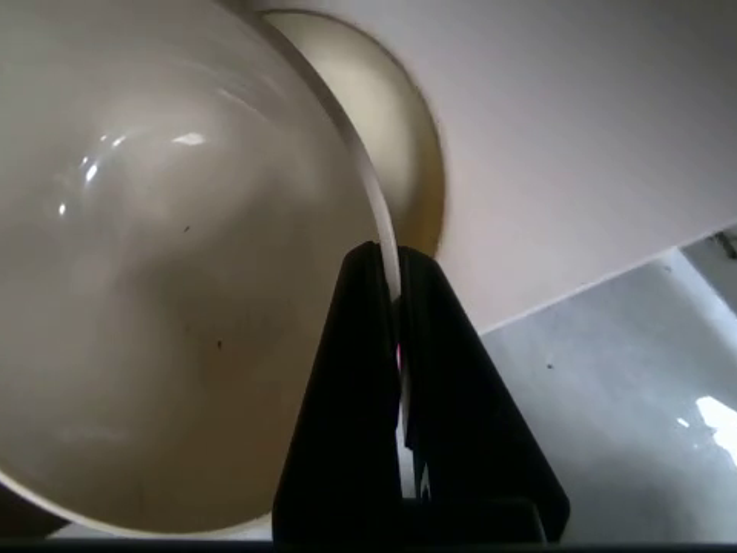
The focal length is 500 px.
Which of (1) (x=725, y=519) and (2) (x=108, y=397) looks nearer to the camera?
(2) (x=108, y=397)

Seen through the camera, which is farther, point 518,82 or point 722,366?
point 722,366

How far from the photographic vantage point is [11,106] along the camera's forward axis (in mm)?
160

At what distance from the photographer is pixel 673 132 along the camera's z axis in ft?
0.603

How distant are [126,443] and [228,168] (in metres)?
0.101

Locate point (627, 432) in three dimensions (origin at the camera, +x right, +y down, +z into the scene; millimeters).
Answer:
(287, 173, 570)

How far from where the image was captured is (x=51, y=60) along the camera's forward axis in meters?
0.155

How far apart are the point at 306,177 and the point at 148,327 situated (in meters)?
0.086

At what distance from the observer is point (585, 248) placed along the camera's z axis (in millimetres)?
196

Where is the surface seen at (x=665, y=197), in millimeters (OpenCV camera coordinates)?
(107, -29, 186)

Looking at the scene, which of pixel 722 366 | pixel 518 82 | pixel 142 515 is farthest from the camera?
pixel 722 366

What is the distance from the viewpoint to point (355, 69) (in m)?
0.221

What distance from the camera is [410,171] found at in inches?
8.65

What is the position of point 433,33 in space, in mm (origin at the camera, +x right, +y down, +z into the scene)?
(27, -100, 208)

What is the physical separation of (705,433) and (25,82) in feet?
2.133

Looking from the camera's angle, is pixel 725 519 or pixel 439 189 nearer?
pixel 439 189

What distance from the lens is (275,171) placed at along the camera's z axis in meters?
0.172

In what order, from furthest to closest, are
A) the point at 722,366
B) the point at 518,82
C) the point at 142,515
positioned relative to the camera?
the point at 722,366 → the point at 518,82 → the point at 142,515

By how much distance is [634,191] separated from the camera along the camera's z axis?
18.9 cm

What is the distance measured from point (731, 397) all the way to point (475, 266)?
484mm

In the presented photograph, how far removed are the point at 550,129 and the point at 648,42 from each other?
0.043 metres

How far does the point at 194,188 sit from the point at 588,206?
0.486 ft

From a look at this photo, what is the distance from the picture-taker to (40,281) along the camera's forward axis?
17.8cm
